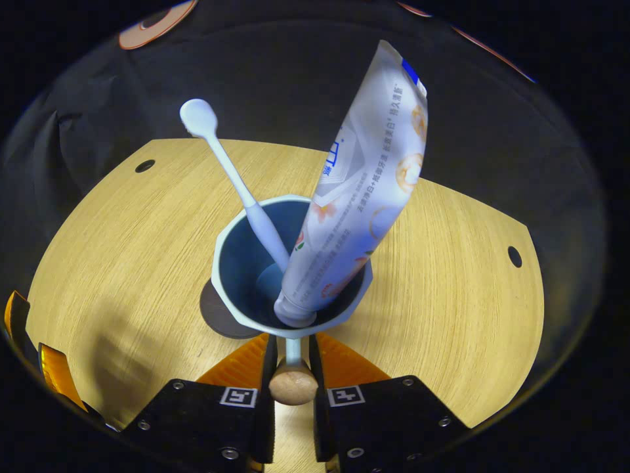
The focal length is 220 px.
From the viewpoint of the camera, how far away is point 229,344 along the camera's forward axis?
0.17 meters

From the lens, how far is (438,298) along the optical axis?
0.21 meters

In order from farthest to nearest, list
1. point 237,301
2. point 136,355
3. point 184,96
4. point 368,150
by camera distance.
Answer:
1. point 184,96
2. point 136,355
3. point 237,301
4. point 368,150

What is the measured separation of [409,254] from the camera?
249 mm

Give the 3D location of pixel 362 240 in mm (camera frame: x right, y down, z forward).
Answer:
(18, 2, 77)

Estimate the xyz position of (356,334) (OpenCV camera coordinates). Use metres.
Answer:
(0.043, 0.108, 0.185)

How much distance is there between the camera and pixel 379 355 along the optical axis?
0.17m

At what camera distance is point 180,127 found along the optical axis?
342 mm

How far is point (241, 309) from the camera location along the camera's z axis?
0.10m

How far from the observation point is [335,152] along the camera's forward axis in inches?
2.91

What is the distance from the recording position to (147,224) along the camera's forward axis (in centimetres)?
23.7

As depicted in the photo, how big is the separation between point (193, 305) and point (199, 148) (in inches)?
14.52

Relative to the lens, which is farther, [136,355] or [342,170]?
[136,355]

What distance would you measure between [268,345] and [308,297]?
55 mm

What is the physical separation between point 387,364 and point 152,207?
396 mm

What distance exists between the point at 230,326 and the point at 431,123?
1.311 ft

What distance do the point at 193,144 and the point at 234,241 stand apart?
1.348ft

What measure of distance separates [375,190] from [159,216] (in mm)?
308

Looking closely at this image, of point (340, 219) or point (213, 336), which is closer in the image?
point (340, 219)

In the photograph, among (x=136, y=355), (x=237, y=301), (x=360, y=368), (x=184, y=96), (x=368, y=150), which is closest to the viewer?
(x=368, y=150)

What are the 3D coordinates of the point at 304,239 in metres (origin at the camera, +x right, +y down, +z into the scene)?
(-0.004, 0.001, 0.092)

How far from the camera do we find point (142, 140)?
37.4cm
